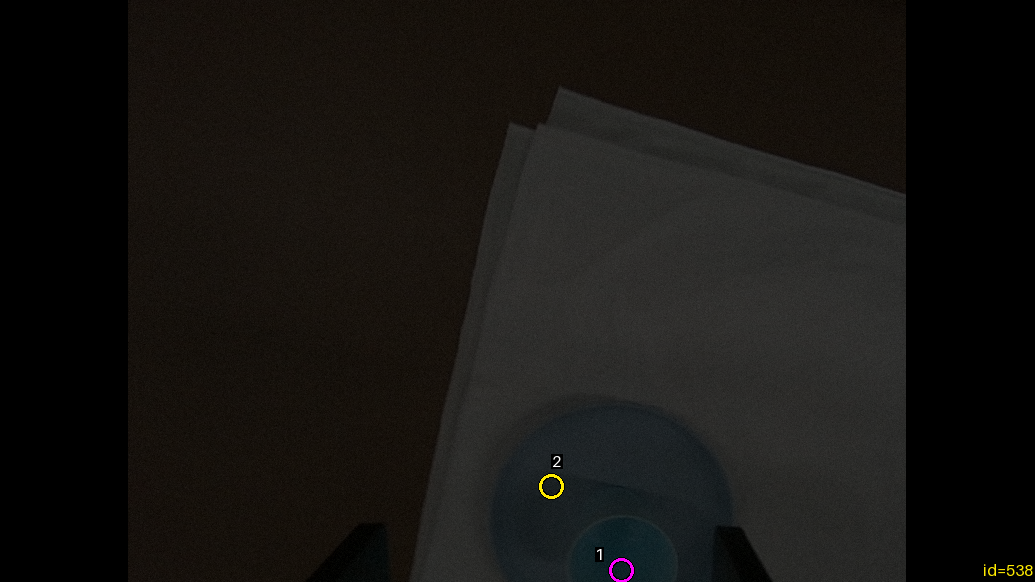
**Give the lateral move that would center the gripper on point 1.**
right 38mm

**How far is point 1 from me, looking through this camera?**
roughly 431mm

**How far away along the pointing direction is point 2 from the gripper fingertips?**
roughly 291mm

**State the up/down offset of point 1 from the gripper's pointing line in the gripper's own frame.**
down 134mm

